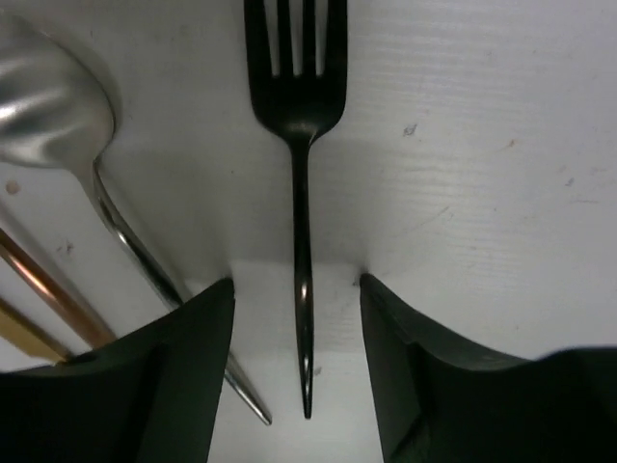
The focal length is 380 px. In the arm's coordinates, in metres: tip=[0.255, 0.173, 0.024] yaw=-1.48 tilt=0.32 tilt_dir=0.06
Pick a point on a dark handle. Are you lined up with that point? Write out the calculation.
Dark handle: at (303, 267)
Spot straight below the gripper: (297, 283)
Gap right in the image ≈ 0.003 m
Gap up in the image ≈ 0.013 m
Image right, in the arm's axes = (cos(yaw), sin(yaw)) = (cos(-1.48), sin(-1.48)) = (0.091, -0.996)
Image up, in the arm's axes = (-sin(yaw), cos(yaw)) = (0.996, 0.091)
Move = gap right × image right + gap up × image up = 0.003 × (0.091, -0.996) + 0.013 × (0.996, 0.091) = (0.013, -0.002) m
New position = tip + move = (0.255, 0.173) + (0.013, -0.002) = (0.268, 0.171) m
Distance to move = √(0.013² + (-0.002)²) = 0.013 m
Lined up (within 0.02 m)? 0.013 < 0.02, so yes
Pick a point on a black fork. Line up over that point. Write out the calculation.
Black fork: at (301, 106)
Spot straight below the gripper: (297, 283)
Gap right in the image ≈ 0.004 m
Gap up in the image ≈ 0.070 m
Image right, in the arm's axes = (cos(yaw), sin(yaw)) = (cos(-1.48), sin(-1.48)) = (0.091, -0.996)
Image up, in the arm's axes = (-sin(yaw), cos(yaw)) = (0.996, 0.091)
Move = gap right × image right + gap up × image up = 0.004 × (0.091, -0.996) + 0.070 × (0.996, 0.091) = (0.070, 0.002) m
New position = tip + move = (0.255, 0.173) + (0.070, 0.002) = (0.325, 0.175) m
Distance to move = √(0.070² + 0.002²) = 0.070 m
Lined up already (within 0.02 m)? 0.070 ≥ 0.02, so no
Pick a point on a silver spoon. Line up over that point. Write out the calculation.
Silver spoon: at (56, 116)
Spot straight below the gripper: (297, 283)
Gap right in the image ≈ -0.061 m
Gap up in the image ≈ 0.070 m
Image right, in the arm's axes = (cos(yaw), sin(yaw)) = (cos(-1.48), sin(-1.48)) = (0.091, -0.996)
Image up, in the arm's axes = (-sin(yaw), cos(yaw)) = (0.996, 0.091)
Move = gap right × image right + gap up × image up = -0.061 × (0.091, -0.996) + 0.070 × (0.996, 0.091) = (0.064, 0.067) m
New position = tip + move = (0.255, 0.173) + (0.064, 0.067) = (0.319, 0.240) m
Distance to move = √(0.064² + 0.067²) = 0.093 m
Lined up already (within 0.02 m)? 0.093 ≥ 0.02, so no
